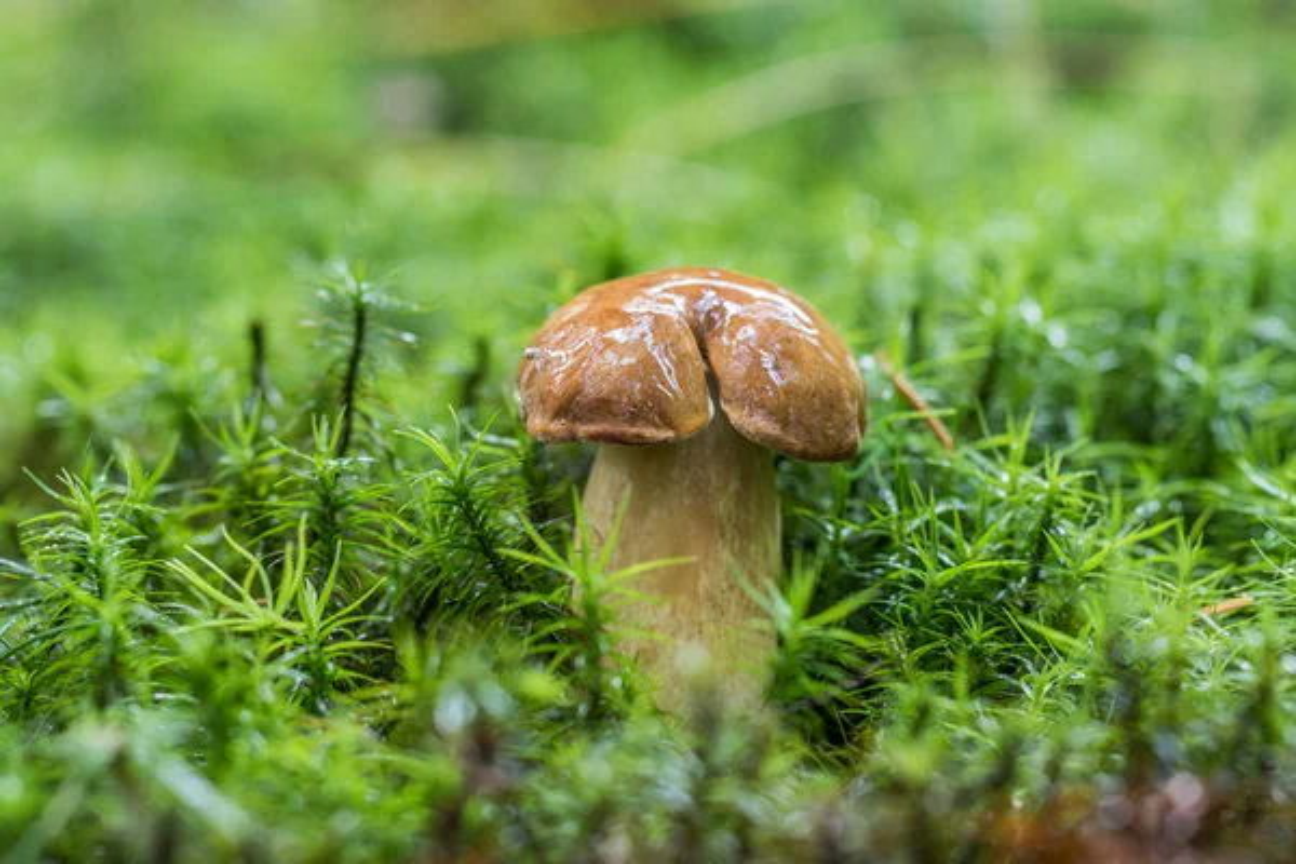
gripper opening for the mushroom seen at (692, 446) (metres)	0.052
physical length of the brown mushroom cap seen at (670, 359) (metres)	0.053
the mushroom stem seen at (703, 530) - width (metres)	0.028
